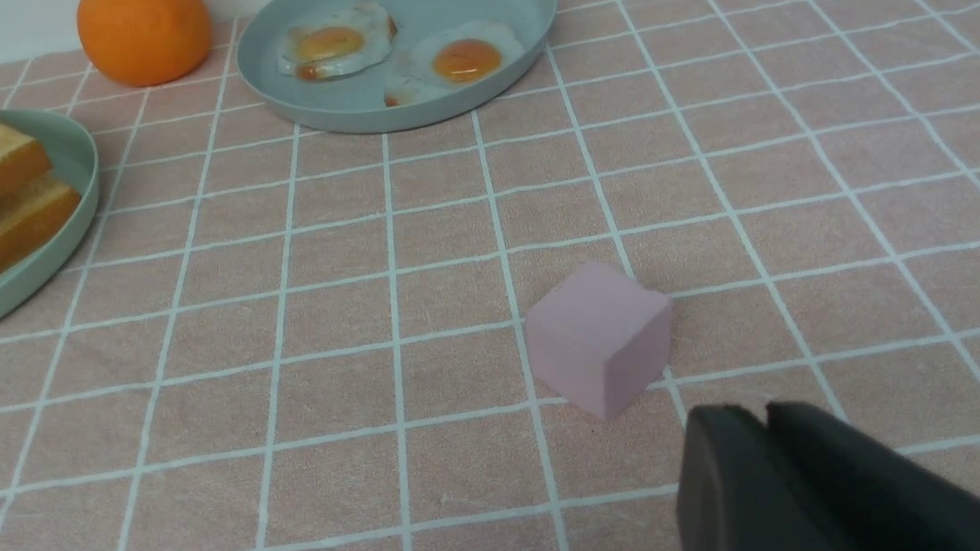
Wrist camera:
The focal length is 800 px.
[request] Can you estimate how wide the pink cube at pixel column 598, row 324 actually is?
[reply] About 4.9 centimetres.
